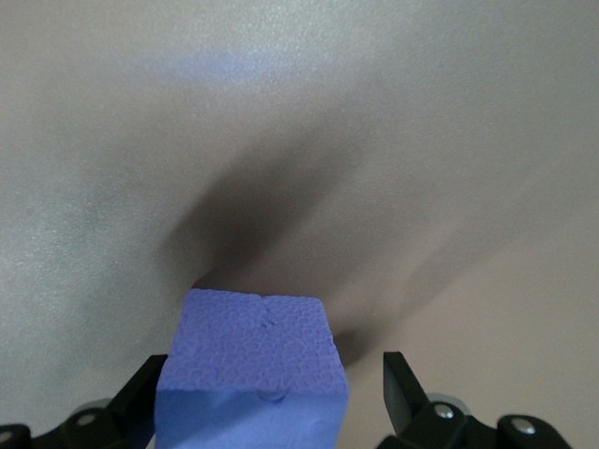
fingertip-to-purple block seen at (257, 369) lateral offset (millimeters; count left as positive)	4
